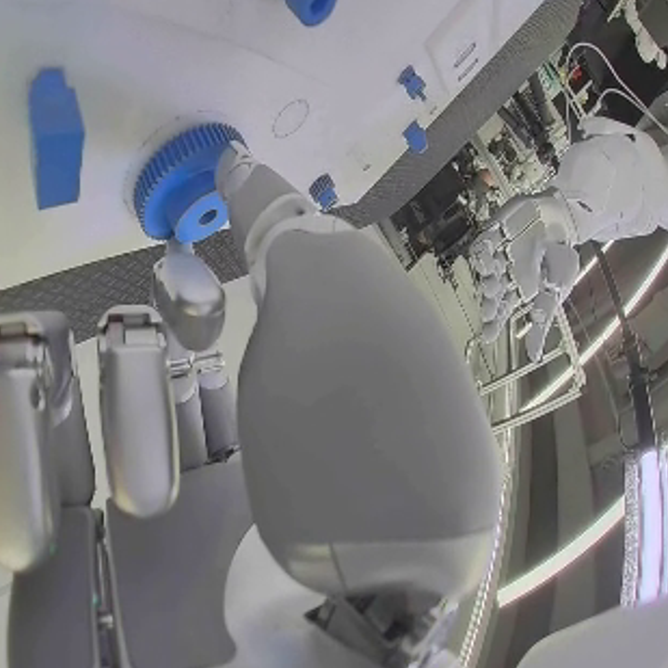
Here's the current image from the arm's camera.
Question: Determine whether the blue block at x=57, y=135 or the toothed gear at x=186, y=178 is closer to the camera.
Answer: That would be the blue block.

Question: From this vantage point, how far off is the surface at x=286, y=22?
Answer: Around 8.5 cm.

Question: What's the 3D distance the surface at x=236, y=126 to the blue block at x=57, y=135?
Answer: About 9.3 cm apart.

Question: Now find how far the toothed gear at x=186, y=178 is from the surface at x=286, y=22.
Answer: I'd say 6.6 cm.

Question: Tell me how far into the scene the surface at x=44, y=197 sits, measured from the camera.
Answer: Estimated at 4.6 cm.

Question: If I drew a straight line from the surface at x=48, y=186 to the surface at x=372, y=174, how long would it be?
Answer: Estimated: 33.9 cm.

